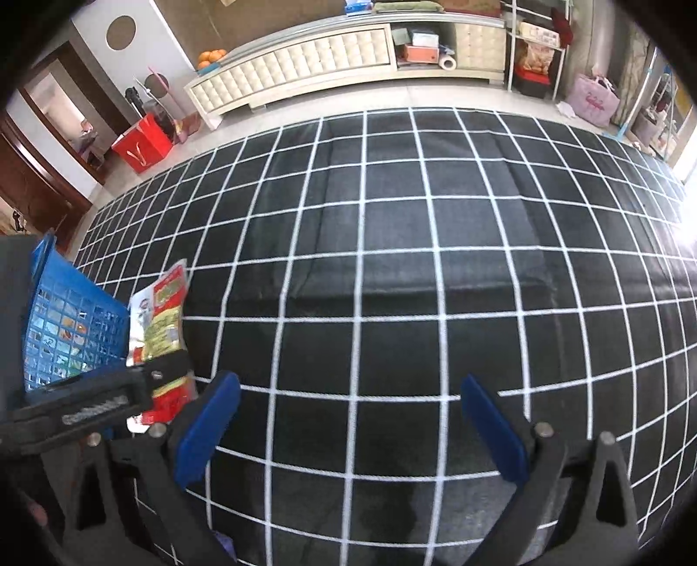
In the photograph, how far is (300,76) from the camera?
102.4cm

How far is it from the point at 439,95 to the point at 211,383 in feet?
4.61

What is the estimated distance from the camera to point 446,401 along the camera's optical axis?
0.447ft

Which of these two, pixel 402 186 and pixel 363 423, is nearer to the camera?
pixel 363 423

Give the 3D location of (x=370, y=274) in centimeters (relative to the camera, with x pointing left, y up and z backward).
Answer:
(-1.4, 1.4, -17.6)

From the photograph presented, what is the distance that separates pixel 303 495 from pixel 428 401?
9.7 centimetres

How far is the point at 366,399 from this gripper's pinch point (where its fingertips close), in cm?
3.0

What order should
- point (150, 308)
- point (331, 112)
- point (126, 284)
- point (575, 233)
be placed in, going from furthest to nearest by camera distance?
point (331, 112) > point (126, 284) > point (150, 308) > point (575, 233)

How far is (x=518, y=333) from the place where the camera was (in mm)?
140

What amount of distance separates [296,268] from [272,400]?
94 mm

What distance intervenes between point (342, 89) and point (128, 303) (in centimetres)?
145.8

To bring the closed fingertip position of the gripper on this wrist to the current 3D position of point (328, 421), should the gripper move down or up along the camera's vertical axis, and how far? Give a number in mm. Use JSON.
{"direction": "down", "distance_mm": 37}

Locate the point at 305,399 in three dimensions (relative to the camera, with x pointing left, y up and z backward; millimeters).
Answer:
(28, -63, -154)

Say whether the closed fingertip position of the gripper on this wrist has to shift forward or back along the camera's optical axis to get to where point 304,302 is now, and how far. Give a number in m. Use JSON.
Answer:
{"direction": "forward", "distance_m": 0.049}

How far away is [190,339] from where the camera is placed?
18.8cm

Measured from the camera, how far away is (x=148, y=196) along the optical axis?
1.021 ft

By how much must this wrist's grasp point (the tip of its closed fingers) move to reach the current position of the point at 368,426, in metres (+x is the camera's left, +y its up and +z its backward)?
(-0.009, -0.038, -0.011)

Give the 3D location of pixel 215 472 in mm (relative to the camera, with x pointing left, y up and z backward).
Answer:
(97, -127, -143)

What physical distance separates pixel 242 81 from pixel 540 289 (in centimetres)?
161.0

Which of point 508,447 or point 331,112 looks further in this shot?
point 331,112

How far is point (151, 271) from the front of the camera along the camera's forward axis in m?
0.23

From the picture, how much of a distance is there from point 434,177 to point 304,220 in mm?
114

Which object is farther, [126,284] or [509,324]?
[126,284]

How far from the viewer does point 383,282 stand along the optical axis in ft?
0.56

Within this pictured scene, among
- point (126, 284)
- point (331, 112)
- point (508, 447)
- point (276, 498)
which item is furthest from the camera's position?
point (331, 112)

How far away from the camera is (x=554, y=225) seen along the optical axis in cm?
16.0

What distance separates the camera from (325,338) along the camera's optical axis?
0.17 m
